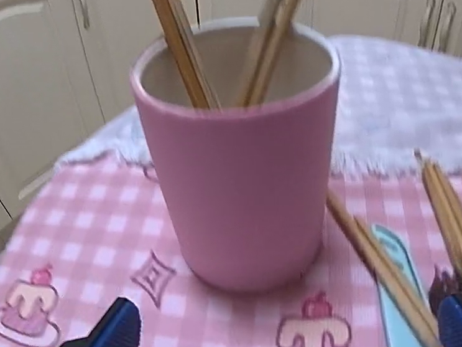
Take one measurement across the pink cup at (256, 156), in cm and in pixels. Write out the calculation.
Actual span ≈ 13.3 cm
Opposite edges: (221, 20), (290, 282)
Apparent span = √((290 − 221)² + (282 − 20)²) = 271 px
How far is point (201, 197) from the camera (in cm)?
14.4
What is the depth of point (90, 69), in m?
0.992
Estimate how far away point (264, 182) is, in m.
0.139
